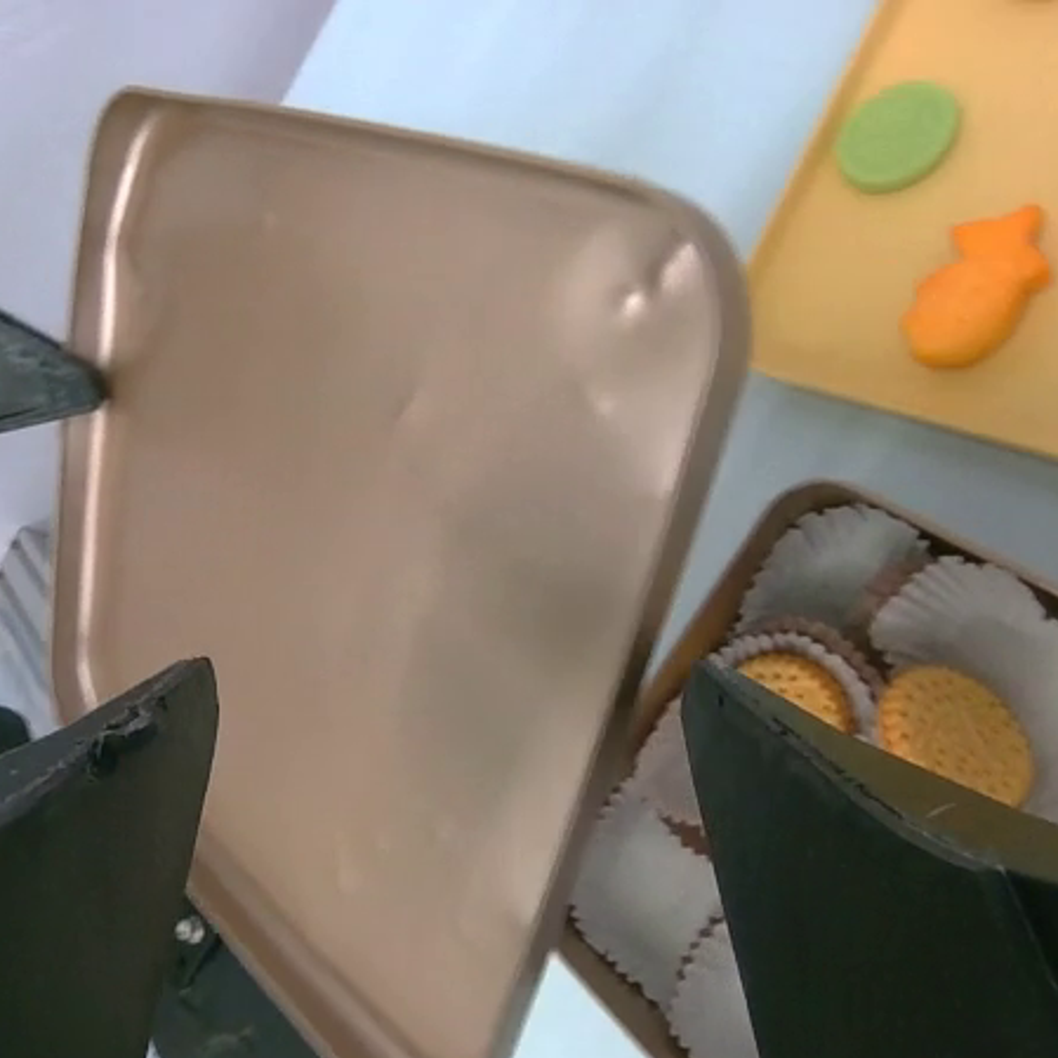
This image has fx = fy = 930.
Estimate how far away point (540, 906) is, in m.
0.159
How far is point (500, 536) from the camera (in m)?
0.160
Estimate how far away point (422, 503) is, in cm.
17.3
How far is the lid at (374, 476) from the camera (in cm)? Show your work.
Physical span ≈ 18.4 cm
Opposite edges: (271, 996), (442, 141)
Span in the image = √((442 − 271)² + (996 − 141)²) = 872 px
Depth = focal length × physical span ÷ span in the image = 930 × 18.4 ÷ 872 = 19.6 cm
